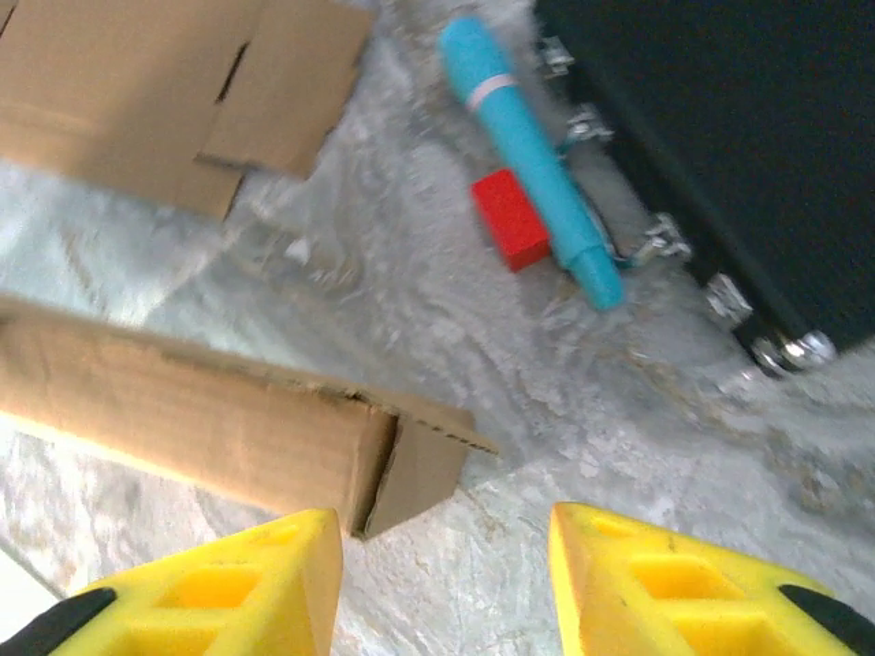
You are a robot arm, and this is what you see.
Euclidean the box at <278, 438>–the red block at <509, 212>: 22.0 cm
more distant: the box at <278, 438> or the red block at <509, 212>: The red block
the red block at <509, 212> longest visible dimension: 6.5 cm
